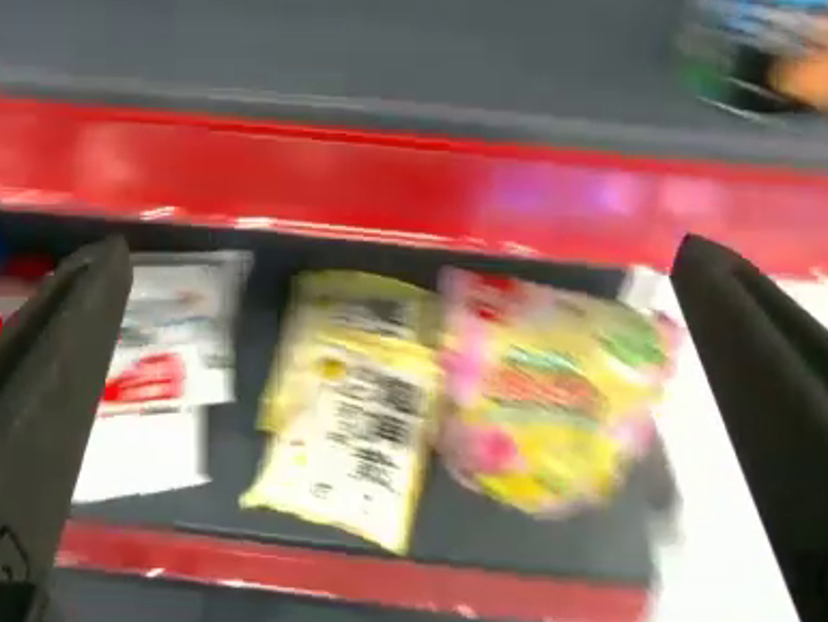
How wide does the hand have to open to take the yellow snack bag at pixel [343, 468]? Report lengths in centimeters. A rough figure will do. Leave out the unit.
12
